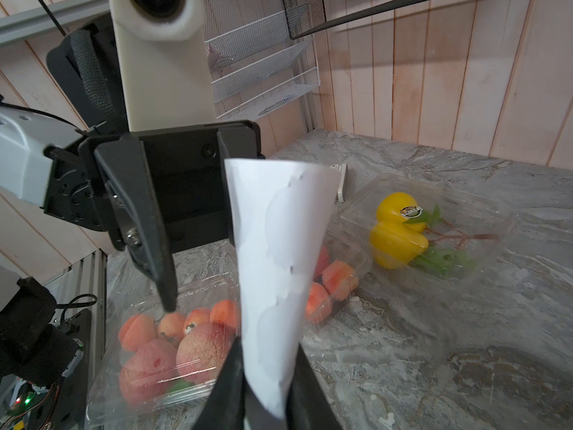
what's the real distance the curled white sticker sheet at pixel column 279, row 241 to the spot at column 342, row 142
(Unit: centimetres) Use a full sentence.
The real-world distance between the curled white sticker sheet at pixel column 279, row 241 and the spot at column 342, row 142 is approximately 67 centimetres.
I wonder if the spot at column 293, row 98 is further away from the camera than the spot at column 239, row 376. (yes/no)
Yes.
how far the spot at column 500, row 334 from the spot at column 239, row 376
(Unit: centimetres) Use a full sentence.
The spot at column 500, row 334 and the spot at column 239, row 376 are 30 centimetres apart.
Determine whether the spot at column 389, row 75 is positioned farther from the camera than the curled white sticker sheet at pixel column 279, row 241. (yes/no)
Yes.
Find the distance between the spot at column 389, row 75 and the spot at column 265, row 111. (Unit: centimetres) Use a full sentence.
The actual distance between the spot at column 389, row 75 and the spot at column 265, row 111 is close to 30 centimetres.
In three-dimensional space, how far apart are the spot at column 512, row 342 and the spot at column 293, row 98 in centimetres? Use a full sentence.
The distance separating the spot at column 512, row 342 and the spot at column 293, row 98 is roughly 61 centimetres.
Depth ordering question: the spot at column 512, row 342 in front of the spot at column 265, row 111 relative to the camera? (yes/no)
Yes.
Let me know the depth of the spot at column 342, row 142. (Unit: centimetres) Use a full sentence.
The z-distance from the camera to the spot at column 342, row 142 is 69 centimetres.
